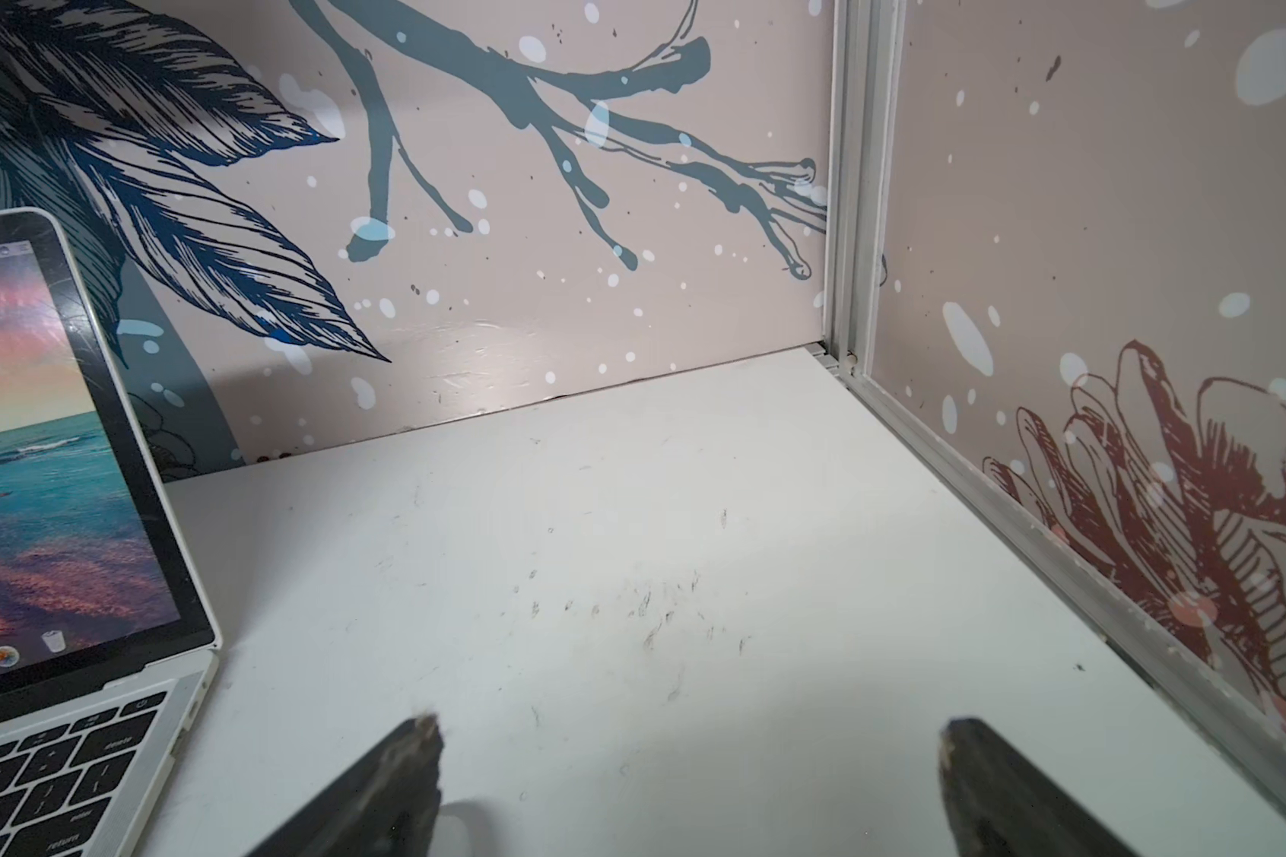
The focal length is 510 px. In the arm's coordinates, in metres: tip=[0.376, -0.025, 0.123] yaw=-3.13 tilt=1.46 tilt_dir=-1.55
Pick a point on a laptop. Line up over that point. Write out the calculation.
Laptop: pixel (90, 632)
Spot straight below the gripper: below the picture
Error right in the picture ≈ -0.304 m
Error up in the picture ≈ 0.112 m
Picture right, in the arm's axes = (cos(yaw), sin(yaw)) = (cos(-3.13), sin(-3.13)) = (-1.000, -0.012)
Picture up, in the arm's axes = (-sin(yaw), cos(yaw)) = (0.012, -1.000)
Move = error right × picture right + error up × picture up = -0.304 × (-1.000, -0.012) + 0.112 × (0.012, -1.000) = (0.305, -0.108) m
Target = tip + move = (0.376, -0.025) + (0.305, -0.108) = (0.681, -0.133) m
Length of the move = √(0.305² + (-0.108)²) = 0.324 m
Lined up before moving (within 0.02 m)? 0.324 ≥ 0.02, so no
